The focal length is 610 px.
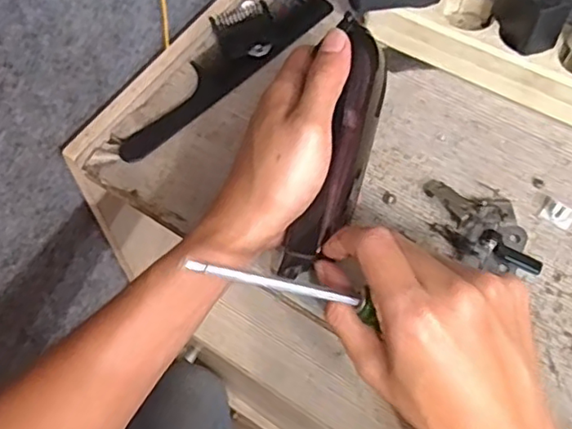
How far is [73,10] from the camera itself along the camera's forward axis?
38.4 cm

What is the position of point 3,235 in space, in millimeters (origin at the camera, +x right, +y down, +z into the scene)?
(-203, 15, 430)

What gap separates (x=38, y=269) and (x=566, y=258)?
15.59 inches

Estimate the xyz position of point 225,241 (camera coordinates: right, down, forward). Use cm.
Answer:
(-3.5, 1.6, 35.1)

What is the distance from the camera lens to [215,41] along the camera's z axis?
0.495 m

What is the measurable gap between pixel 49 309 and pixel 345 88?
338 millimetres

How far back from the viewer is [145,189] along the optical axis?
43.1cm

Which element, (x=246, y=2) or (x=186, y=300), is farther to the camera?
(x=246, y=2)

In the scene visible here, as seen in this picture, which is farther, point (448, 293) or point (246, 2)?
point (246, 2)

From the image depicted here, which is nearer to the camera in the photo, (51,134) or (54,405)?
(54,405)

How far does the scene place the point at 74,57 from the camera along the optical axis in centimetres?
40.6

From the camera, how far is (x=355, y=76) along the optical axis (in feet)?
1.217

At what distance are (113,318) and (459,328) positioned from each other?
0.642ft

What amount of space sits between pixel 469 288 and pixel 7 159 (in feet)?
0.985

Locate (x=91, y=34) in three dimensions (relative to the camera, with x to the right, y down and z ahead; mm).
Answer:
(-132, -121, 410)

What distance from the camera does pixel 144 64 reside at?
0.473 metres

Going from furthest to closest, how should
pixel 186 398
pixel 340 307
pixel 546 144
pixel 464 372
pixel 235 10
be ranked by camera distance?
pixel 186 398, pixel 235 10, pixel 546 144, pixel 340 307, pixel 464 372

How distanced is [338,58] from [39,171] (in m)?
0.227

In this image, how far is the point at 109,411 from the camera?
361 mm

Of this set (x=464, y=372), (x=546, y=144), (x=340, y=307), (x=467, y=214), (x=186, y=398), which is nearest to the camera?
(x=464, y=372)

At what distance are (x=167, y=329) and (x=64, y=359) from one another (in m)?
0.062

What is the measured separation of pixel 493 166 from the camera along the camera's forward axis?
43.8 centimetres

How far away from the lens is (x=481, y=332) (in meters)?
0.297
